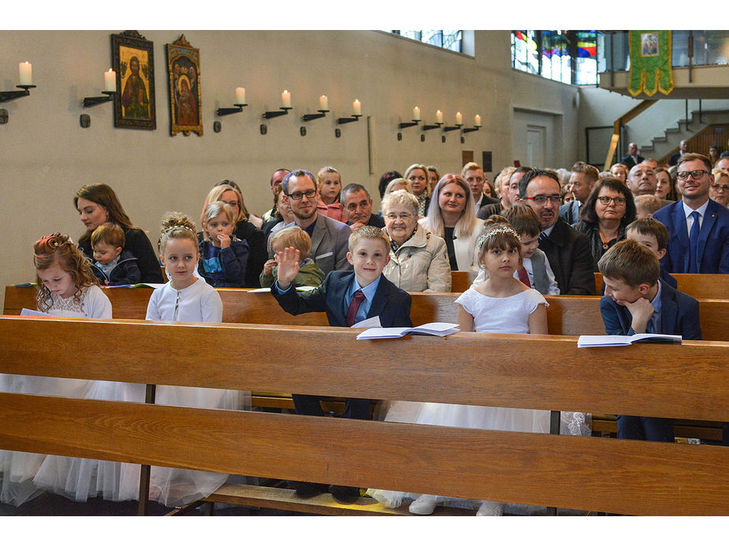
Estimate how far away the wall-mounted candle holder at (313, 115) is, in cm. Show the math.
Edges: (301, 117), (328, 112)
Physical span ~ 35.5 cm
Span in pixels = sqrt((328 - 301)**2 + (117 - 112)**2) = 27 px
Focal length ~ 800 px
Distance from the camera = focal length * physical span / span in pixels = 800 * 35.5 / 27 = 1051.9 cm
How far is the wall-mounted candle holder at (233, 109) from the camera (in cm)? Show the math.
Edges: (215, 112), (247, 105)
Physical span ~ 35.4 cm
Span in pixels = sqrt((247 - 215)**2 + (112 - 105)**2) = 33 px
Distance from the camera = focal length * physical span / span in pixels = 800 * 35.4 / 33 = 858.2 cm
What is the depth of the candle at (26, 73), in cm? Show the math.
Edges: (22, 61), (27, 88)
Physical span ~ 20.5 cm
Span in pixels = sqrt((27 - 22)**2 + (88 - 61)**2) = 27 px
Distance from the camera = focal length * physical span / span in pixels = 800 * 20.5 / 27 = 607.4 cm
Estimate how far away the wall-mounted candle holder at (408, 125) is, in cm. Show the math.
Edges: (398, 126), (418, 123)
Physical span ~ 32.5 cm
Span in pixels = sqrt((418 - 398)**2 + (126 - 123)**2) = 20 px
Distance from the camera = focal length * physical span / span in pixels = 800 * 32.5 / 20 = 1300.0 cm
